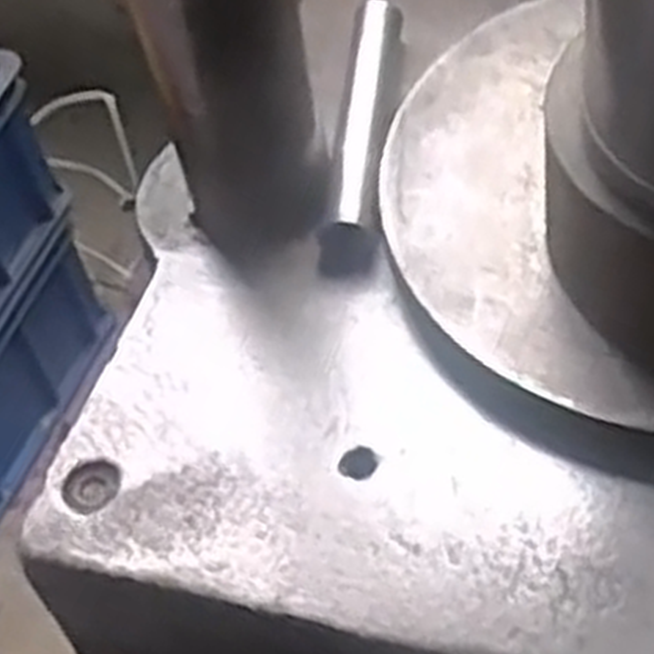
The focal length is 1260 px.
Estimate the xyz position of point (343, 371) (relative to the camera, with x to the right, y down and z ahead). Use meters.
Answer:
(0.007, 0.017, 0.509)

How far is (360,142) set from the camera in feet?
1.834

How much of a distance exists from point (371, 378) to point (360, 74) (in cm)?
16.0

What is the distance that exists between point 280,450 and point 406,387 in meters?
0.055

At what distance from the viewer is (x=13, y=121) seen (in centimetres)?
92.7

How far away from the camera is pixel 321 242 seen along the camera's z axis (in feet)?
1.787

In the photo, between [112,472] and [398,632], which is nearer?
[398,632]

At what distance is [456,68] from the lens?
57.4 centimetres

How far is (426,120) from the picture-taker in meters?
0.558

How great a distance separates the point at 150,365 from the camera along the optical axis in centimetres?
52.6

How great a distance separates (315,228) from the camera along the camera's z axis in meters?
0.548

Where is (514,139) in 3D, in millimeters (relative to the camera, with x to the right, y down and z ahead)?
(82, -82, 544)

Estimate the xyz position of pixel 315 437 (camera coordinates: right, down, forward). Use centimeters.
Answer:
(-0.4, 4.2, 49.2)

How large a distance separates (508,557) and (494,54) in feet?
0.798

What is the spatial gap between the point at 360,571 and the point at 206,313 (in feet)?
0.458

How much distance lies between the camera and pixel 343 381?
0.505 m

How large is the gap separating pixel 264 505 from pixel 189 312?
0.102 m

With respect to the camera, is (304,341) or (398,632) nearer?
(398,632)

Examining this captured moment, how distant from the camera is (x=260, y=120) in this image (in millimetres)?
531

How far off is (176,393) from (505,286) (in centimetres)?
13.8
